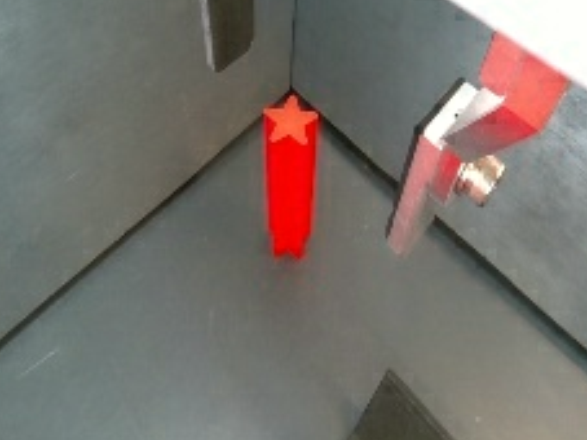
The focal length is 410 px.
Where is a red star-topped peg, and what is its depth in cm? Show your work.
Location: (290, 177)
Edges: (265, 176), (314, 176)
Apparent size = 314 - 265 = 49 px
Physical size ≈ 3.4 cm
Distance from the camera = focal length * physical size / apparent size = 410 * 3.4 / 49 = 28.4 cm
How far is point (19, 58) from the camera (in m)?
0.290
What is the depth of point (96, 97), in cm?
31.7
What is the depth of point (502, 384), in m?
0.284
